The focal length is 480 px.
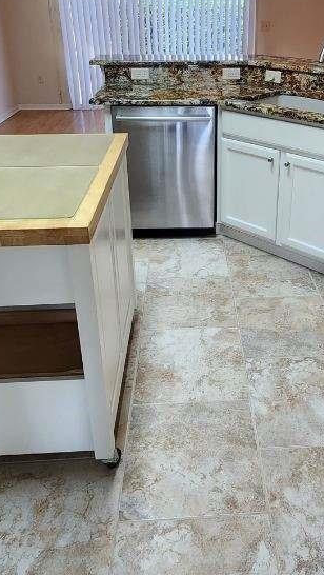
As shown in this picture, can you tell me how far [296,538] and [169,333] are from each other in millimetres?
959

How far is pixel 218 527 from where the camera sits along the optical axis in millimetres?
1468

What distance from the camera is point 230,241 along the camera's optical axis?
2.90 m

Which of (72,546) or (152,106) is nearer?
(72,546)

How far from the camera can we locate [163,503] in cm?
154

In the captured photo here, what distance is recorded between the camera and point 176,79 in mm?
3060

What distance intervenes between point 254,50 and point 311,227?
4706 mm

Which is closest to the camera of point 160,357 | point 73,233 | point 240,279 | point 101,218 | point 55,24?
point 73,233

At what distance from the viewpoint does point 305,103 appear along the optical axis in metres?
2.61

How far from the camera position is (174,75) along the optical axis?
313 cm

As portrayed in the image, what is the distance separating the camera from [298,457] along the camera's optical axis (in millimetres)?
1628

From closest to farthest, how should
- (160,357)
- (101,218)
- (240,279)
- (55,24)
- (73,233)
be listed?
(73,233)
(101,218)
(160,357)
(240,279)
(55,24)

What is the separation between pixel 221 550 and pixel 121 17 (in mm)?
6262

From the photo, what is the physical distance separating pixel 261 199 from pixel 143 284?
2.60ft

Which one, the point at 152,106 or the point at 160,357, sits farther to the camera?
the point at 152,106

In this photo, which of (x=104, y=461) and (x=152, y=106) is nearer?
(x=104, y=461)

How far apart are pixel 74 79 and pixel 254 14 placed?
103 inches

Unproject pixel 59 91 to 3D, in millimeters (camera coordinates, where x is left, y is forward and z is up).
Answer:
(1428, 6501, 2755)

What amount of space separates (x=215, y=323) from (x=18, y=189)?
1.13 meters

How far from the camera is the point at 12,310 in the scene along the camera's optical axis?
182cm

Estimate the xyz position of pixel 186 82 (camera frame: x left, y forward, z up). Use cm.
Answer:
(-16, 298, 135)

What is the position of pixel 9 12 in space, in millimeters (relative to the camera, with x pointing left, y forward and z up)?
(1998, 5987, 3611)

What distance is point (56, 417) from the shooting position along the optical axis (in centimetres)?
155
